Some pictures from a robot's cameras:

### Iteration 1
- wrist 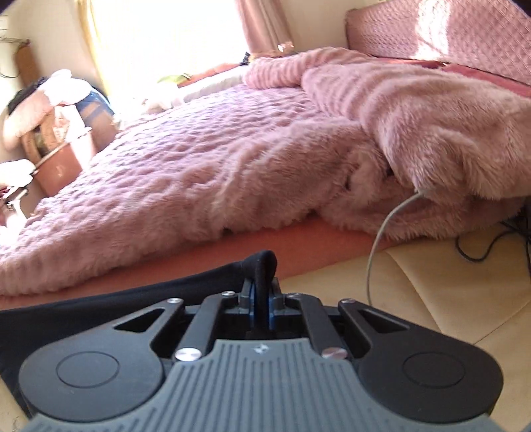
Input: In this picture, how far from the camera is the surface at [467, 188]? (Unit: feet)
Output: 0.5ft.
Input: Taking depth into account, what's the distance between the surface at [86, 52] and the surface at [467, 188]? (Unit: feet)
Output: 8.5ft.
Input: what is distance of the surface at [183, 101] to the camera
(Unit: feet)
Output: 5.7ft.

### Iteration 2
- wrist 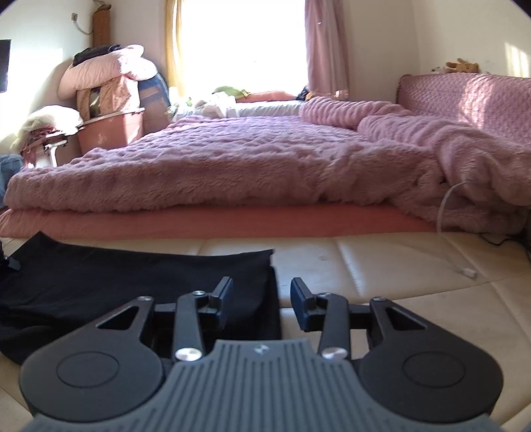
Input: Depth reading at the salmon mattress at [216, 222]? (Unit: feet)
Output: 1.3ft.
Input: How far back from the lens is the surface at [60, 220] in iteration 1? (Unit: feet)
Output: 1.3ft.
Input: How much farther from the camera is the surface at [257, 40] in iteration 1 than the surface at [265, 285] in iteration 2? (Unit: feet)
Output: 4.5ft.
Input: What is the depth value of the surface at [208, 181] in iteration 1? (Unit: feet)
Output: 1.1ft.
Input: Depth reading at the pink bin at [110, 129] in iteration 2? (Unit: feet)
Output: 5.1ft.
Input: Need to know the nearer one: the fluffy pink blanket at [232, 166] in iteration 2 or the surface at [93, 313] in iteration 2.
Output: The surface at [93, 313] in iteration 2.
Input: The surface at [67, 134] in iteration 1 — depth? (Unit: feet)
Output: 4.4ft.
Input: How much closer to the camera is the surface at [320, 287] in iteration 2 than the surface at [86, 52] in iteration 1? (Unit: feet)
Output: 3.6ft.
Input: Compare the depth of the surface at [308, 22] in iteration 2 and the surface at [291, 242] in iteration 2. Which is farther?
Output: The surface at [308, 22] in iteration 2.
